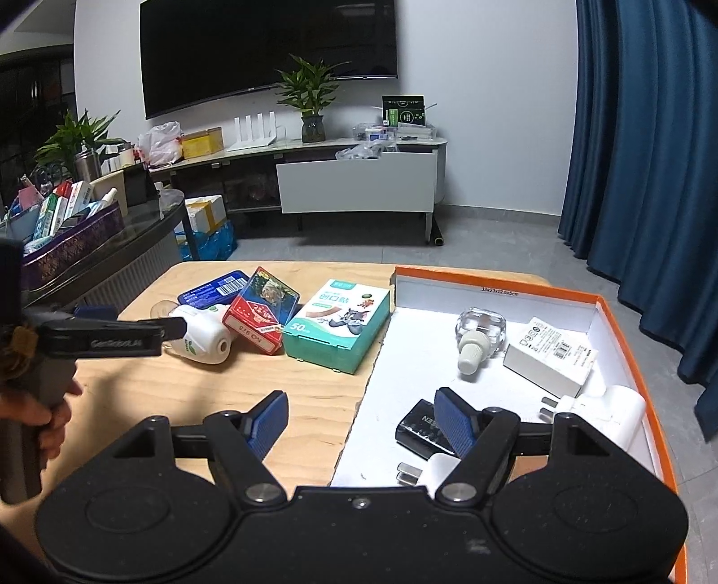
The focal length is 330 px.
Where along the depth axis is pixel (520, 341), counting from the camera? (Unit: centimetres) The depth is 26.5 cm.
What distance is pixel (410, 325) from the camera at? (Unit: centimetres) 33.3 cm or so.
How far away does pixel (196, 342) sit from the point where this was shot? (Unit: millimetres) The camera is 272 mm from pixel (196, 342).
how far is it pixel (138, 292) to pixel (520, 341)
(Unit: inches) About 25.3 in.
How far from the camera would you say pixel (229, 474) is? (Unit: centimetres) It's 6.2 cm away.
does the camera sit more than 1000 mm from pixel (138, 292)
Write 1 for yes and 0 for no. 0
